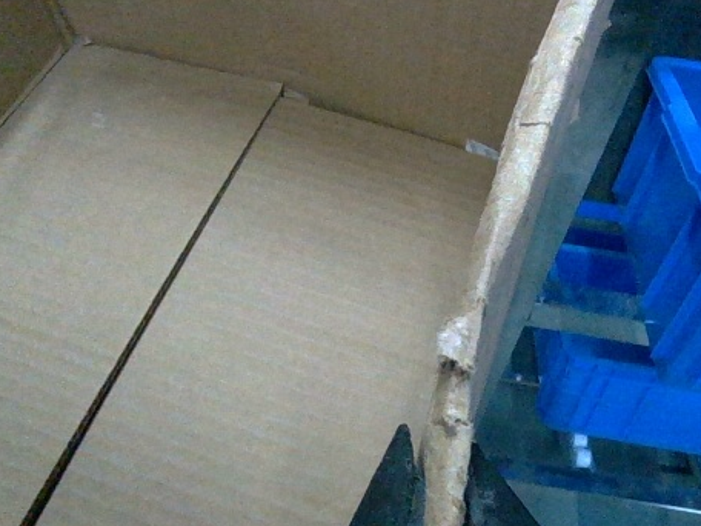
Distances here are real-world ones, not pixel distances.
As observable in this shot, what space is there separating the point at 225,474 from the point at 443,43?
0.694 ft

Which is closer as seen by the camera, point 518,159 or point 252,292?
point 518,159

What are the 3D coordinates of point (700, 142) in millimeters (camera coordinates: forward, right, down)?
(489, 281, -97)

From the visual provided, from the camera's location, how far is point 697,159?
0.48 meters

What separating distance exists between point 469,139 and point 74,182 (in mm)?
207

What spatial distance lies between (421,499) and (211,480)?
19.1 cm

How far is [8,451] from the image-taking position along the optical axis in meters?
0.25

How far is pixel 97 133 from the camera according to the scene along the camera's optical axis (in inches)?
13.51

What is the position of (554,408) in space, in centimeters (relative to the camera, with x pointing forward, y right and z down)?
(79.7, 27.0, 19.3)

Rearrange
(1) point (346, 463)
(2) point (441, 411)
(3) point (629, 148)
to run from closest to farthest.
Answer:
1. (2) point (441, 411)
2. (1) point (346, 463)
3. (3) point (629, 148)

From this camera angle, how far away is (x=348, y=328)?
28.1 cm

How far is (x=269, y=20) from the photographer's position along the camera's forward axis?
319 mm

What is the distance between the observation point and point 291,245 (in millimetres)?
306

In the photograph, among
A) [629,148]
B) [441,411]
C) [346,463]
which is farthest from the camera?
[629,148]

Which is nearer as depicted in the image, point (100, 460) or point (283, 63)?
point (100, 460)

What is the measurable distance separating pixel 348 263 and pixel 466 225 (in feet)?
0.21

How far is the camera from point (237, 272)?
0.30 meters

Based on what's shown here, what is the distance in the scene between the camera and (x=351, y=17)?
0.30 m

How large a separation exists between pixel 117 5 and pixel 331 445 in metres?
0.27

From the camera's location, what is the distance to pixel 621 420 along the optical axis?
2.615ft

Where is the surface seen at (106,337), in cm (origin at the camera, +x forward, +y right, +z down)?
(27.9, -10.9, 3.4)

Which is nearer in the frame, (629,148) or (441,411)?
(441,411)

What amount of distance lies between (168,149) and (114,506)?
0.604 ft
